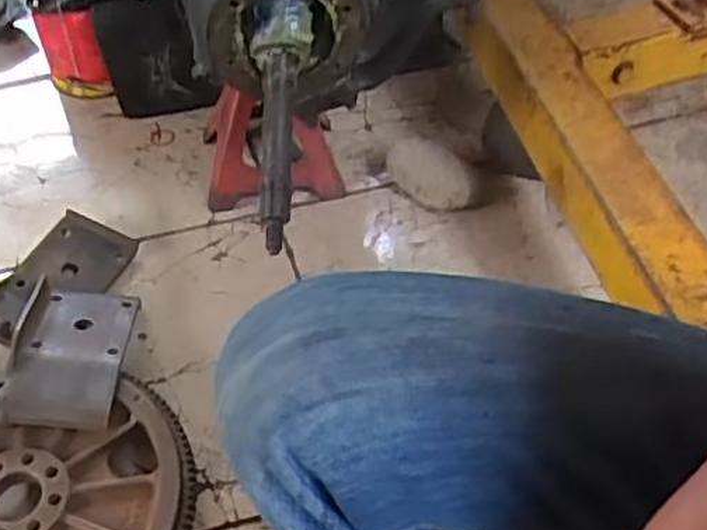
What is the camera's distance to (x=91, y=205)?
1.005 m

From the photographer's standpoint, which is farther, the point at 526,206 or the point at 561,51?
the point at 526,206

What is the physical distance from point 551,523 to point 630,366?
0.243 feet

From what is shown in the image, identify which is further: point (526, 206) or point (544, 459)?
point (526, 206)

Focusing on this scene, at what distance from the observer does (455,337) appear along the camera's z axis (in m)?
0.330

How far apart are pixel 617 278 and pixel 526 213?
0.883ft

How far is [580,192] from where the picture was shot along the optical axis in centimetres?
82.5

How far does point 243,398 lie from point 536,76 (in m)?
0.678

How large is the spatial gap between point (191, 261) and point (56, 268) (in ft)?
0.518

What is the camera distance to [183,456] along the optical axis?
741 millimetres

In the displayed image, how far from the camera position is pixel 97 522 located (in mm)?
697

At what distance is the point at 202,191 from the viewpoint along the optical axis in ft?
3.453

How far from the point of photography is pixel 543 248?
97.5cm

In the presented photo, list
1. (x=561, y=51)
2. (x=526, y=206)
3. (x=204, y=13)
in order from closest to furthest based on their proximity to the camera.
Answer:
1. (x=204, y=13)
2. (x=561, y=51)
3. (x=526, y=206)

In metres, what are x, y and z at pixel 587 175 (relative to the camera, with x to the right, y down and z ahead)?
(0.220, -0.083, 0.809)

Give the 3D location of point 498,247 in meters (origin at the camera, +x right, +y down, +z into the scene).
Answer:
(0.168, -0.019, 0.980)

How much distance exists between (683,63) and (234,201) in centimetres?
54.4

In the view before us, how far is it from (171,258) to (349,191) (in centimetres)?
24.7

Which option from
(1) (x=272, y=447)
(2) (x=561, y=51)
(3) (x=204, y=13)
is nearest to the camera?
(1) (x=272, y=447)

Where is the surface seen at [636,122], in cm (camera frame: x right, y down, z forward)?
(36.4, -18.3, 111.8)

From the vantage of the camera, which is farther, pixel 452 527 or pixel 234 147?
pixel 234 147

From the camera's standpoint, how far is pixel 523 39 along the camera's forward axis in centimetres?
96.2

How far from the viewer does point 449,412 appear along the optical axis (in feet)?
1.052
